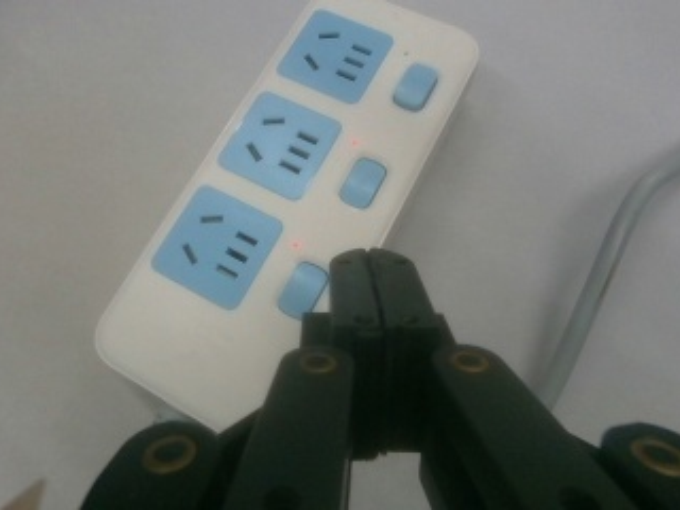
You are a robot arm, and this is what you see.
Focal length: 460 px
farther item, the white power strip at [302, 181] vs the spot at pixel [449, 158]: spot at pixel [449, 158]
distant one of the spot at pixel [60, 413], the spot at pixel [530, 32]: spot at pixel [530, 32]
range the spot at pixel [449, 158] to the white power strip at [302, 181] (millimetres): 69
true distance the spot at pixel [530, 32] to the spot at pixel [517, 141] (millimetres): 56
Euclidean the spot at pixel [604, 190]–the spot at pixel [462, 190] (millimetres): 57
